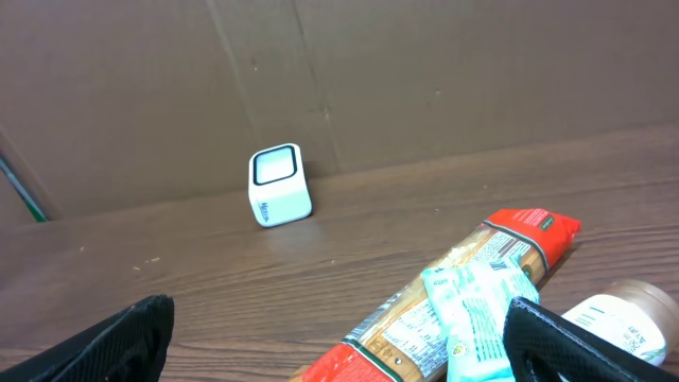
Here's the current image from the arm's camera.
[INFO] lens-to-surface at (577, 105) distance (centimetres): 53.0
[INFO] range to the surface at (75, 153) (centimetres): 80.3
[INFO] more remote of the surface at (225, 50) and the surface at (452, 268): surface at (225, 50)
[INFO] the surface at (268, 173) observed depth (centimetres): 55.3
